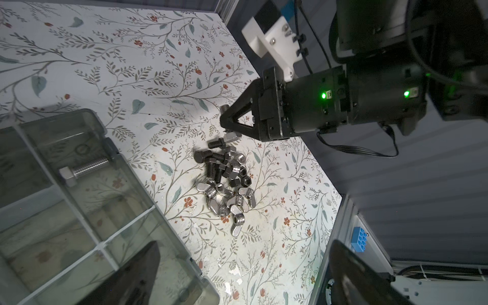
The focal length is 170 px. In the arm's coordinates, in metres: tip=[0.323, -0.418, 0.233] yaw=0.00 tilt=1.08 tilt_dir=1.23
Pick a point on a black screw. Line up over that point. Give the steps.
Black screw: pixel (221, 168)
Where the gripper would land: (165, 255)
Gap right in the image ≈ 0.070 m
Gap up in the image ≈ 0.137 m
Image right, in the arm's axes = (cos(yaw), sin(yaw)) = (cos(0.00), sin(0.00)) = (1.000, 0.000)
Image up, in the arm's axes = (-sin(yaw), cos(yaw)) = (0.000, 1.000)
Move = gap right × image right + gap up × image up = 0.070 × (1.000, 0.000) + 0.137 × (0.000, 1.000) = (0.070, 0.137) m
Target = tip + move = (0.323, -0.418) + (0.070, 0.137) = (0.393, -0.281) m
Distance to move = √(0.070² + 0.137²) = 0.154 m
Lined up before the move (within 0.02 m)? 0.154 ≥ 0.02, so no
